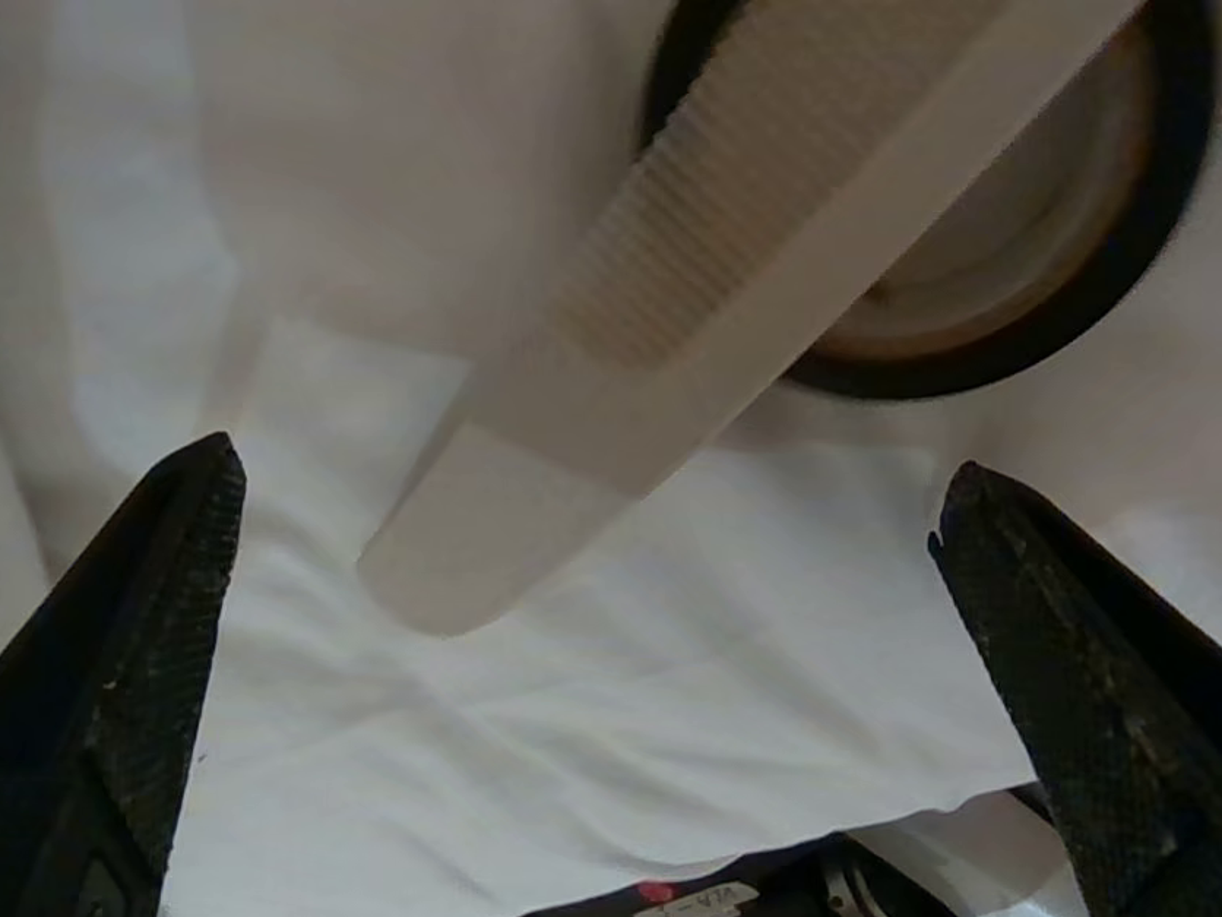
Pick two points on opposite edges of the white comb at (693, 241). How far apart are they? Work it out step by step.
Physical size: about 2.8 cm
Endpoints: (627, 178), (805, 347)
Apparent size = sqrt((805 - 627)^2 + (347 - 178)^2) = 245 px
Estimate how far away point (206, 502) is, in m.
0.109
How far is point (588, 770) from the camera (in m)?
0.195
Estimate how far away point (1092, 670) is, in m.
0.087
